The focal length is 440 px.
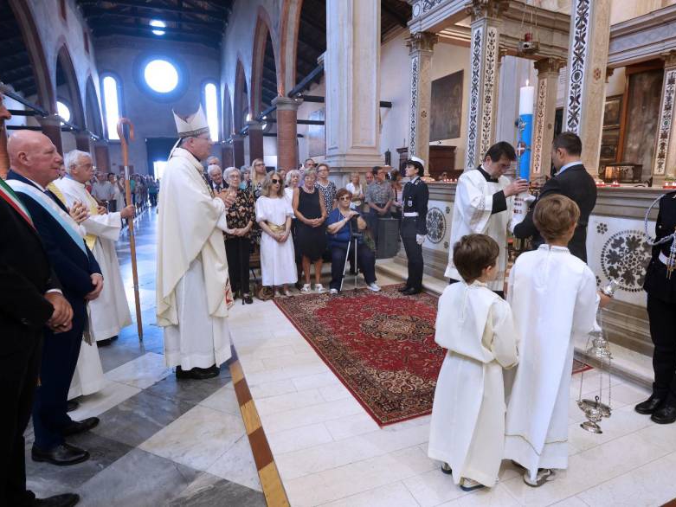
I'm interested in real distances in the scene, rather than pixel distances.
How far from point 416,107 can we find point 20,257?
6.14 meters

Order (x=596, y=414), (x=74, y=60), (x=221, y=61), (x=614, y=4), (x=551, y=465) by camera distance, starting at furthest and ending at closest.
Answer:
(x=221, y=61) → (x=74, y=60) → (x=614, y=4) → (x=596, y=414) → (x=551, y=465)

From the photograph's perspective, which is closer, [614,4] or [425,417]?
[425,417]

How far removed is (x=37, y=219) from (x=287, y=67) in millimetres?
12456

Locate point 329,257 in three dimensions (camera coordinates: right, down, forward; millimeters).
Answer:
(-109, 52, 5918)

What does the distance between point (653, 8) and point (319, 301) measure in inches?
354

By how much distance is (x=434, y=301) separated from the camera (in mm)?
5001

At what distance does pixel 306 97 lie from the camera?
14.4 m

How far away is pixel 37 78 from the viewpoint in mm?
14828

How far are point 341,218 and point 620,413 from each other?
350 cm

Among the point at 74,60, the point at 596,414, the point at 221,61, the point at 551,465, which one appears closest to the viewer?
the point at 551,465

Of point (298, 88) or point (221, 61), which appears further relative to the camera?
point (221, 61)

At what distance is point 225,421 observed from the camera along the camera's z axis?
268 centimetres

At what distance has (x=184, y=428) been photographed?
2.61 meters

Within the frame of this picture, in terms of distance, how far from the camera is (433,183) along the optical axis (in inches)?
234

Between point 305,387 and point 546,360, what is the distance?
5.59 ft

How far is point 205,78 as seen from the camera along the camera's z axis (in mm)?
27144

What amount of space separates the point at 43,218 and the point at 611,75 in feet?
36.4

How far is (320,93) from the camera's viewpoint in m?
21.9

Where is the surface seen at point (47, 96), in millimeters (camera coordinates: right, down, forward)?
(-9717, -5265, 15025)

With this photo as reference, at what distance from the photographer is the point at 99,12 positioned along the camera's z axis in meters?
22.4

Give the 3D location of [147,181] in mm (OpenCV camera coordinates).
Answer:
(-9635, -3673, 22589)

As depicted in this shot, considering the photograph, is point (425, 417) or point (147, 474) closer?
point (147, 474)
